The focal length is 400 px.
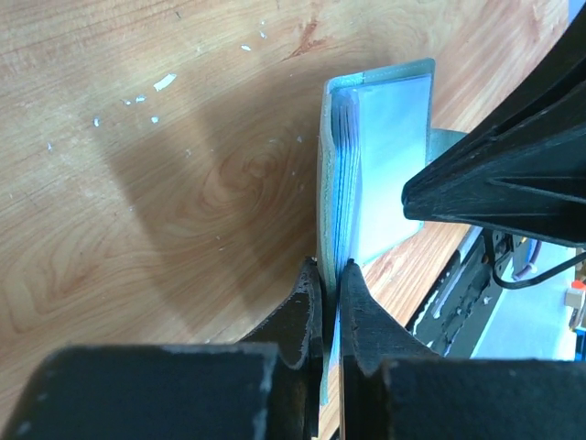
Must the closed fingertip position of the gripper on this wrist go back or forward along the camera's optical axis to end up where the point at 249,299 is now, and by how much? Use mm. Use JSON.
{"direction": "forward", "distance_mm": 29}

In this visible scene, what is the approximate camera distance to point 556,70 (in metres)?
0.136

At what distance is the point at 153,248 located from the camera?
14.4cm

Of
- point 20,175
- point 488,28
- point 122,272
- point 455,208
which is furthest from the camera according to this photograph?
point 488,28

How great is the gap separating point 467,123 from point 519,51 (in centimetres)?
14.5

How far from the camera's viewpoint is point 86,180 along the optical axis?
0.127 m

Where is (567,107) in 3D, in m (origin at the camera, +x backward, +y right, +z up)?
(-0.126, 0.094, 0.039)

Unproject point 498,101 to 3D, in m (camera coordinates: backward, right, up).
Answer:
(-0.354, 0.193, 0.112)

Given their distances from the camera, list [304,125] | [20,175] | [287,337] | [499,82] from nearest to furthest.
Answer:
1. [287,337]
2. [20,175]
3. [304,125]
4. [499,82]

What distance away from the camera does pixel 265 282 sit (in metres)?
0.183

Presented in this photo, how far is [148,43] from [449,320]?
1.019ft

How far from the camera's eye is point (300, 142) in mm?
186

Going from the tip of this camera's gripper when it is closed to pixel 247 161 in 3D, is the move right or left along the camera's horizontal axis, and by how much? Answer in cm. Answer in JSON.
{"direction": "left", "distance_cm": 3.4}

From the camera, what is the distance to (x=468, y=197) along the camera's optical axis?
0.154 meters

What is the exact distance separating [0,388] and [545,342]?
2.517 feet

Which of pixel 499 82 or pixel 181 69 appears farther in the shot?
pixel 499 82

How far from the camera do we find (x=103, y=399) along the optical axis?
3.3 centimetres

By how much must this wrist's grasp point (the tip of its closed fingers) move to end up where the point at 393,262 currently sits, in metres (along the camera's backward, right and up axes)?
(-0.110, 0.052, -0.009)

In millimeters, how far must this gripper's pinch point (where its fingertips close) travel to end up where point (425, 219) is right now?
48

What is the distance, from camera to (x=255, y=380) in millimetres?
33

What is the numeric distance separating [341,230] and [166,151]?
0.221 ft

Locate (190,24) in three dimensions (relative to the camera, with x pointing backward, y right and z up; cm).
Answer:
(-14.3, -3.5, 6.8)

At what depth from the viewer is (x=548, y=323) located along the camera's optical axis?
64.6cm

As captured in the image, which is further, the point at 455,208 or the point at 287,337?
the point at 455,208

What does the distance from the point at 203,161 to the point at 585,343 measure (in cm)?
473.5

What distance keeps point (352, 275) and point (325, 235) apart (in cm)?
1.6
